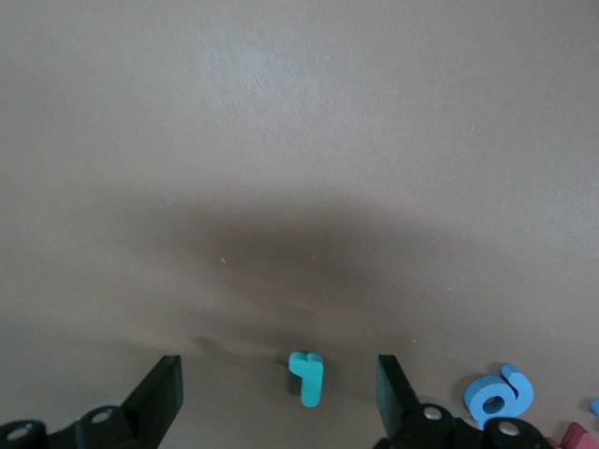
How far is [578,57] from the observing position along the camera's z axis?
15.9 cm

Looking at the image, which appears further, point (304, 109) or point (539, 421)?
point (539, 421)

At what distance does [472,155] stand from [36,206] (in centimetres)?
20.0

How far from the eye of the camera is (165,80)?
156 millimetres

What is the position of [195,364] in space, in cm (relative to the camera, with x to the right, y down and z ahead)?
(-5.4, 6.8, 18.0)

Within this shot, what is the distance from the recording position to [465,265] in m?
0.175

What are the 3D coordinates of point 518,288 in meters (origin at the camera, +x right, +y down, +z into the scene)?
(0.107, 0.030, 0.178)

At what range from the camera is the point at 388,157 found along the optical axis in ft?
0.539

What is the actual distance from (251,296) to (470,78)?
14.1 centimetres

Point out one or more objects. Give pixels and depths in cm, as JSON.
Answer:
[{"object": "blue rounded letter", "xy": [500, 398], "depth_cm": 18.3}]

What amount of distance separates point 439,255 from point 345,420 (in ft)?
0.323

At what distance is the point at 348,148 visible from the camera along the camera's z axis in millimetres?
163

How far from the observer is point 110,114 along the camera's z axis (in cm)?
15.8

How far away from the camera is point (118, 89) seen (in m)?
0.156

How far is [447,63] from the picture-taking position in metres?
0.158

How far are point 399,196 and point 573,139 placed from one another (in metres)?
0.084

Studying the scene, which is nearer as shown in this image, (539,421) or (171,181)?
(171,181)

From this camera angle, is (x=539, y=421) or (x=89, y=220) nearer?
(x=89, y=220)
